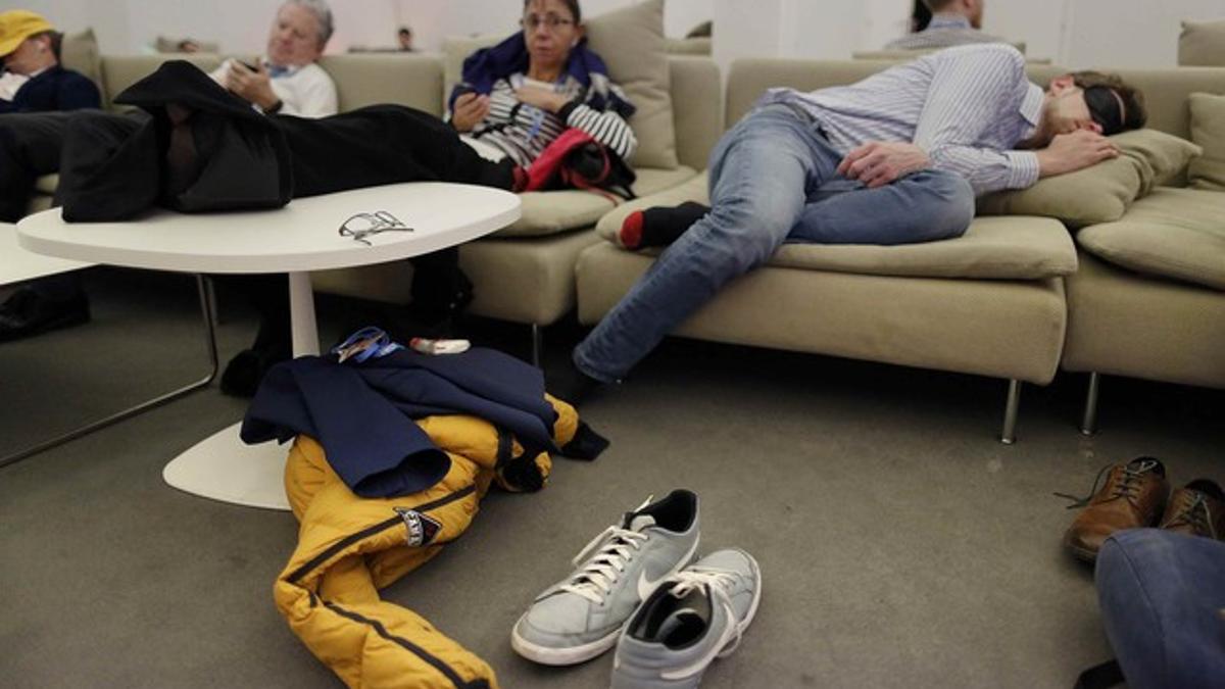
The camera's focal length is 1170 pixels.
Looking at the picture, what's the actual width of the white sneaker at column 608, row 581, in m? ~0.105 meters
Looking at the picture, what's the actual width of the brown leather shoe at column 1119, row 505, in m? ~0.092 meters
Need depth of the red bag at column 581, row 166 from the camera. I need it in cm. ~249.7 centimeters
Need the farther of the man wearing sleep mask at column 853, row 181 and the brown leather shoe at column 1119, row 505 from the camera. the man wearing sleep mask
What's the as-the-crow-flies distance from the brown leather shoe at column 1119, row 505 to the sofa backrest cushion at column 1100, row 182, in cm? ~73.2 centimeters
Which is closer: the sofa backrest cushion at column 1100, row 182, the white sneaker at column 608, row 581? the white sneaker
